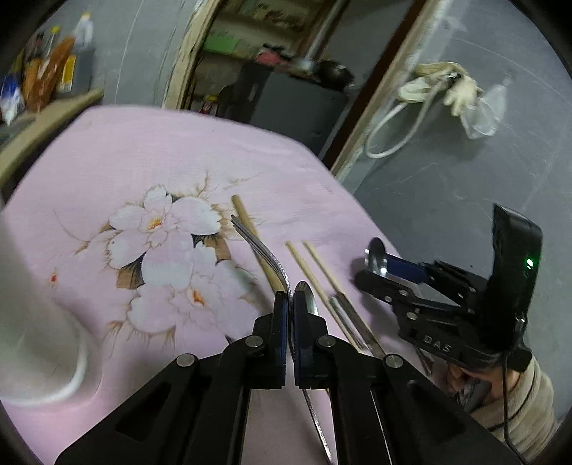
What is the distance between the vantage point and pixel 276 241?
201mm

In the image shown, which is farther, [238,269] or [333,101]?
[333,101]

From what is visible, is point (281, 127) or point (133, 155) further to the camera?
point (281, 127)

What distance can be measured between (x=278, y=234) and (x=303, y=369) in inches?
5.85

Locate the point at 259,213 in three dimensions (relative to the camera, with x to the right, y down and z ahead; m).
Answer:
(-0.028, -0.029, 0.220)

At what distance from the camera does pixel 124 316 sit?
10.0 centimetres

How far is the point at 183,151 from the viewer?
23.6 centimetres

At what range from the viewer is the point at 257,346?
0.079m

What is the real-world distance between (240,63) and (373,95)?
50.67 inches

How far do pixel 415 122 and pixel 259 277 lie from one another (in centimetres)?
80.2

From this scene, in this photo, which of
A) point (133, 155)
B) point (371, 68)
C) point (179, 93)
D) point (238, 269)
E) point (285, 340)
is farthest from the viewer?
point (371, 68)

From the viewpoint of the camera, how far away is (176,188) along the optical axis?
191mm

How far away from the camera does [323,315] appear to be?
164 millimetres

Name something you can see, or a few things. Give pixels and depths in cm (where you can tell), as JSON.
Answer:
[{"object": "pink flowered cloth", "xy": [179, 161], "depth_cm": 22.2}, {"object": "metal fork", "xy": [262, 254]}, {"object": "small spoon", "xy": [308, 303], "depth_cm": 11.7}, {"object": "white bowl", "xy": [31, 321]}]

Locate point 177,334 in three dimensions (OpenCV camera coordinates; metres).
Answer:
(-0.064, 0.054, 0.108)

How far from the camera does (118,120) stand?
226mm

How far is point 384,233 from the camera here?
842mm

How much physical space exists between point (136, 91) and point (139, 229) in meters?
0.572
